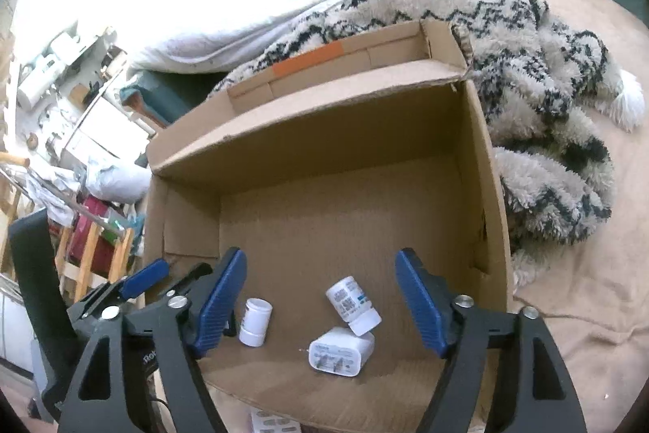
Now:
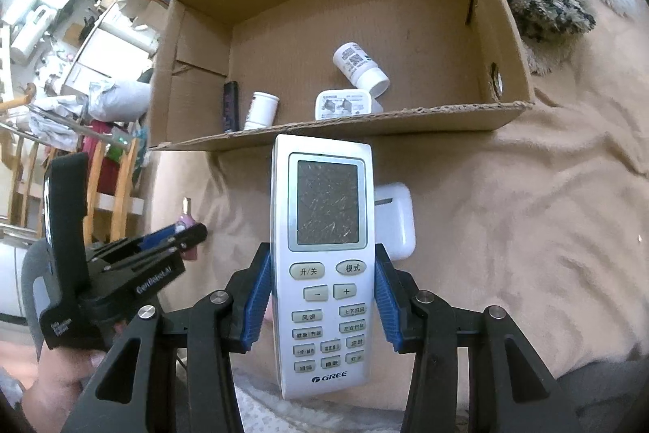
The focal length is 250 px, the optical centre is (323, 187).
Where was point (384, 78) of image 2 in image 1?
[377, 320]
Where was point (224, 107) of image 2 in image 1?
hidden
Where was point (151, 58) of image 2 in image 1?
[151, 139]
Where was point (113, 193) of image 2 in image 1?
[106, 275]
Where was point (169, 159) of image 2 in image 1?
hidden
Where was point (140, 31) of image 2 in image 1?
hidden
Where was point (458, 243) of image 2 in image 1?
out of view
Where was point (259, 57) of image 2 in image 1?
[251, 250]
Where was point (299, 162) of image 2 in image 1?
out of view
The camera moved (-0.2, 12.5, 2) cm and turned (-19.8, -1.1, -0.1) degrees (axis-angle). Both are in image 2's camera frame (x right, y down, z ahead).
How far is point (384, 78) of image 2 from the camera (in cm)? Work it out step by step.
Same point in image 1: (377, 320)
Lens distortion: too large to triangulate
Depth by eye ~ 17.5 cm
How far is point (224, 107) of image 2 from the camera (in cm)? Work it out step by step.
Same point in image 1: hidden, so can't triangulate
Depth by eye ~ 26.6 cm
